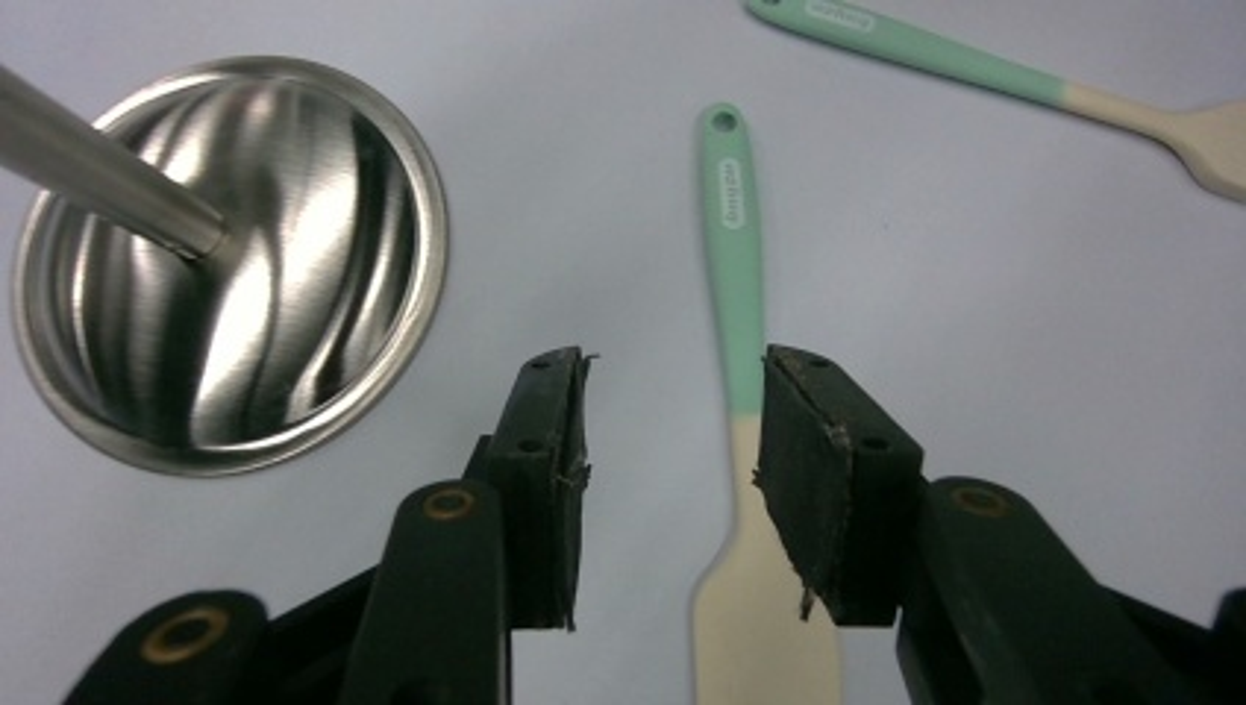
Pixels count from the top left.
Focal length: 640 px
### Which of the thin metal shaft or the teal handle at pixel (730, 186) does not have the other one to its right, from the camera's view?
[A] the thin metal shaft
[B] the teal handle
B

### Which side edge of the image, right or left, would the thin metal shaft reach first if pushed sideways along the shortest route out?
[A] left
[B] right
A

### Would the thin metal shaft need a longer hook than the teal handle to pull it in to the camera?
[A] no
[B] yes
A

